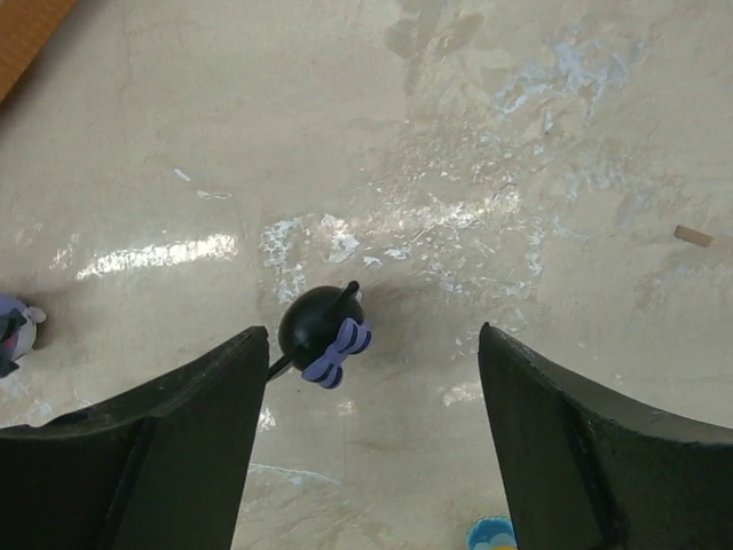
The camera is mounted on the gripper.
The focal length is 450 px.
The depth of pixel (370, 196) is 8.8 inches.
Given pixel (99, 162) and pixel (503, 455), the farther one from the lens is pixel (99, 162).
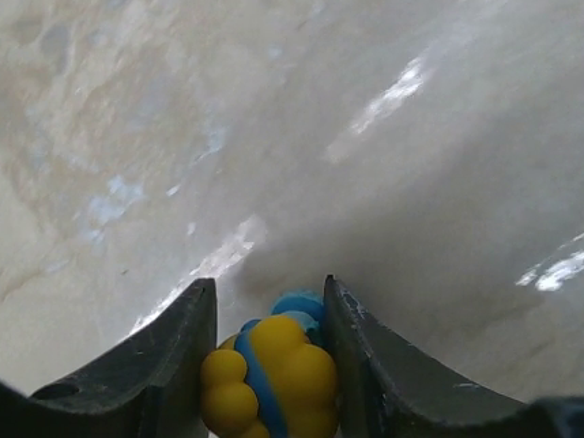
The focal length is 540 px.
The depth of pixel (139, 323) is 6.8 inches.
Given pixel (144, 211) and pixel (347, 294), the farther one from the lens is pixel (144, 211).
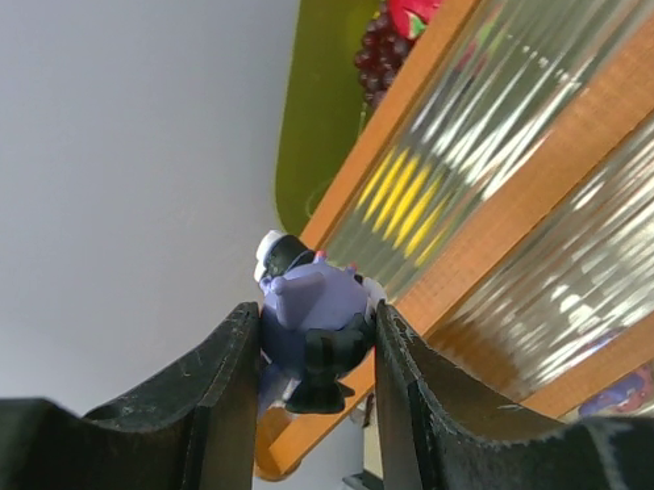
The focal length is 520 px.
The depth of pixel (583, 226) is 12.4 inches.
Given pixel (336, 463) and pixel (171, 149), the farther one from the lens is pixel (336, 463).
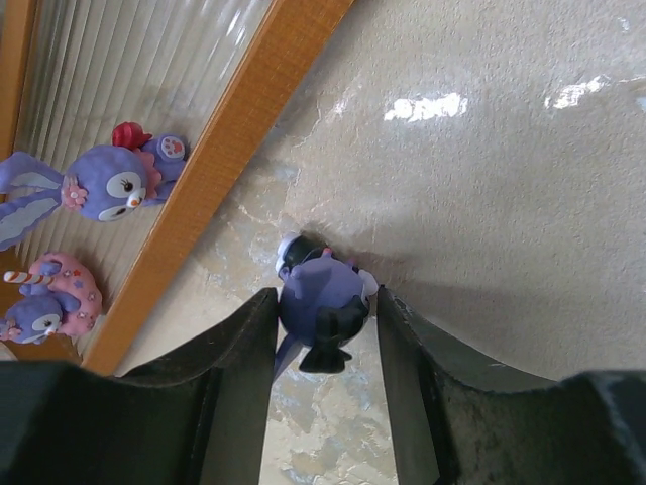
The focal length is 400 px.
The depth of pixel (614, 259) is 4.5 inches.
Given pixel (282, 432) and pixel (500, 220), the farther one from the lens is pixel (282, 432).
